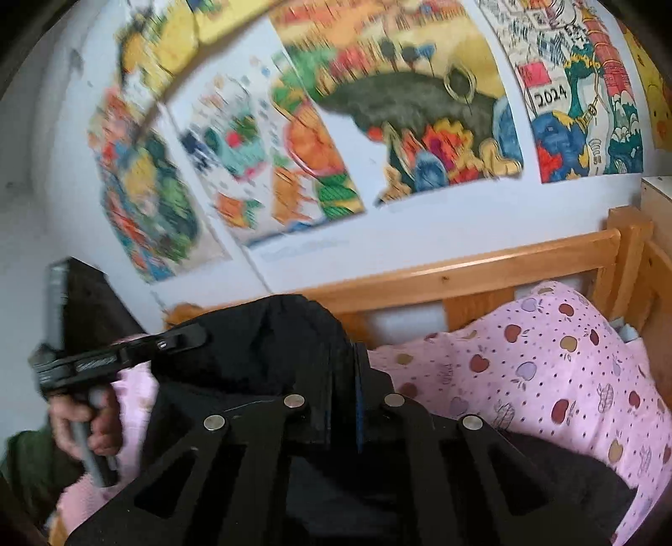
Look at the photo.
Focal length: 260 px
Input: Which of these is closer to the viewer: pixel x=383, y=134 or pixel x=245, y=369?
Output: Pixel x=245, y=369
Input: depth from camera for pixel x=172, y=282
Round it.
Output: 26in
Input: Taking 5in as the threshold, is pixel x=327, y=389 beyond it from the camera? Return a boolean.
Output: False
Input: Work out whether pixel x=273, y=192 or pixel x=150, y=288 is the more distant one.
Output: Pixel x=150, y=288
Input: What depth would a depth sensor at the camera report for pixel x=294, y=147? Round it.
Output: 14in
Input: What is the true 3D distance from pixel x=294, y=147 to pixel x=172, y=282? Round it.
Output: 22in
